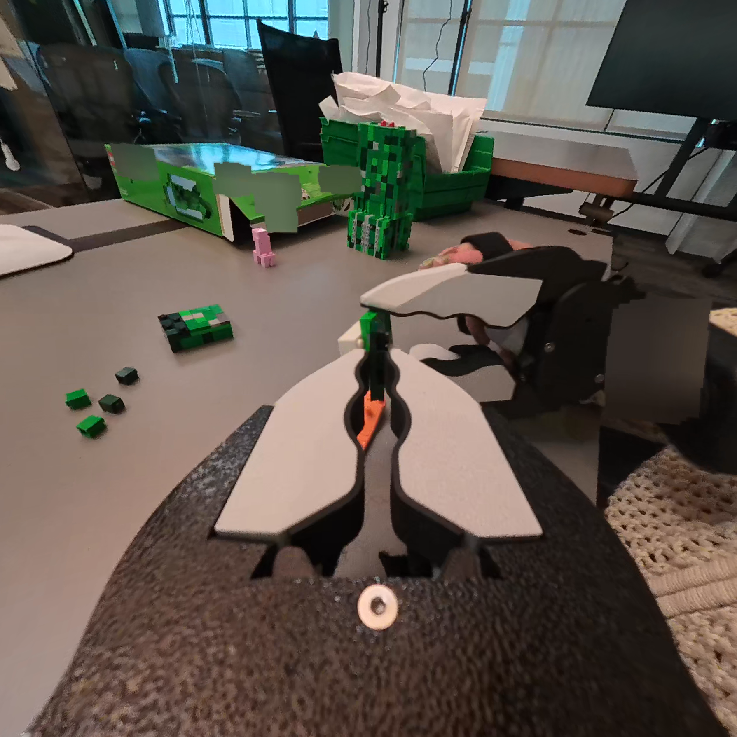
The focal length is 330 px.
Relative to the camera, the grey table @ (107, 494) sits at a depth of 17.4 cm.
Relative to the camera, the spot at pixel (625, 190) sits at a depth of 64.1 cm.
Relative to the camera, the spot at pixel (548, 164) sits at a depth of 68.7 cm.
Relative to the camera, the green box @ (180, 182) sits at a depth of 46.5 cm.
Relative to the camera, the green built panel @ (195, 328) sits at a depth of 27.0 cm.
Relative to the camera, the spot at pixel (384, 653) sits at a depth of 4.4 cm.
